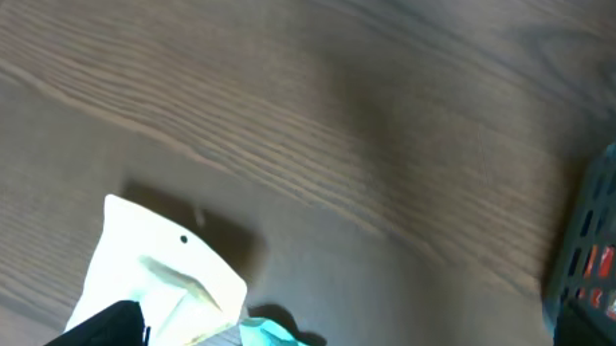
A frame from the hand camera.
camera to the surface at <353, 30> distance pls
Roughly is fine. Somewhere near 18 in.
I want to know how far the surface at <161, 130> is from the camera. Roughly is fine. The depth is 17 in.
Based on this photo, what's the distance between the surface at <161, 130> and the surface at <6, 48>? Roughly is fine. Straight line: 7 in.
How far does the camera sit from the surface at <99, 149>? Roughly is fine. The camera is 17 in from the surface at <99, 149>.
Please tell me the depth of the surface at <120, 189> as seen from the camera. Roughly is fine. The surface at <120, 189> sits about 17 in away.
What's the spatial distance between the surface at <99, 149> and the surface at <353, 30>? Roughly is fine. Around 11 in, point to point.
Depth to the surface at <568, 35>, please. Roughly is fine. Approximately 18 in.
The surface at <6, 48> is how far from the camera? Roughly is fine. Its depth is about 17 in.
